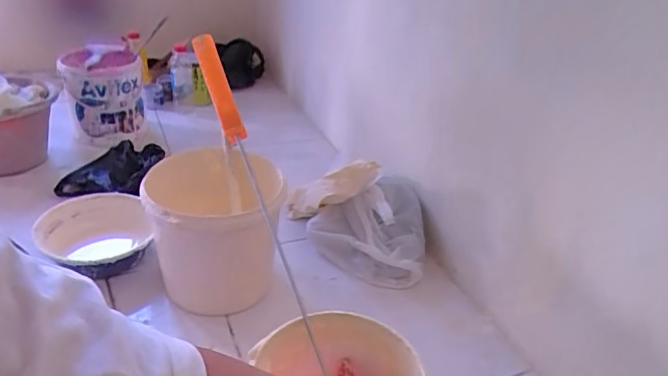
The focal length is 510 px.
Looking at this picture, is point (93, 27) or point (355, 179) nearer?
point (355, 179)

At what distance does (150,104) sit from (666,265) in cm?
114.0

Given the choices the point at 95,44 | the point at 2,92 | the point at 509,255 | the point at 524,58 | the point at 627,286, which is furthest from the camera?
the point at 95,44

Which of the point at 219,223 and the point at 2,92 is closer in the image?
the point at 219,223

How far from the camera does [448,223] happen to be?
92.4 centimetres

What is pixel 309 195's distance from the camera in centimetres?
92.0

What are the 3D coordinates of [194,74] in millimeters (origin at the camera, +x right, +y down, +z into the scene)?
(-327, -265, 1199)

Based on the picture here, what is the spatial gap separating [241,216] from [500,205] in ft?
1.38

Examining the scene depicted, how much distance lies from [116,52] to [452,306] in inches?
34.48

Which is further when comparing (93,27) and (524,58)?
(93,27)

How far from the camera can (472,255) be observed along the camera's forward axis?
880 millimetres

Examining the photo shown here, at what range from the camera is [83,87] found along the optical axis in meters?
1.06

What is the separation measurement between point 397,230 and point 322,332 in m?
0.35

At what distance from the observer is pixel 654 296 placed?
59.6 cm

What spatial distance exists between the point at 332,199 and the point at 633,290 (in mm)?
462

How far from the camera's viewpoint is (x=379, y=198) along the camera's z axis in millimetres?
838

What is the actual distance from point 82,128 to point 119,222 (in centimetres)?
38.9

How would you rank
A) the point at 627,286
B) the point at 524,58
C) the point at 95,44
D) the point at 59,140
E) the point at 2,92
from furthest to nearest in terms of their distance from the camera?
the point at 59,140
the point at 95,44
the point at 2,92
the point at 524,58
the point at 627,286

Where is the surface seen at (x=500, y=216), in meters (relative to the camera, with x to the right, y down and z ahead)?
(0.273, 0.047, 0.841)

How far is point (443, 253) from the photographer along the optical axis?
92.2 cm

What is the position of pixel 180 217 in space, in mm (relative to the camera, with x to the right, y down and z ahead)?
(-202, 39, 676)

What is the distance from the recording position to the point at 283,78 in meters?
1.23

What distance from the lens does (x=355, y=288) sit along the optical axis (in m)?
0.86
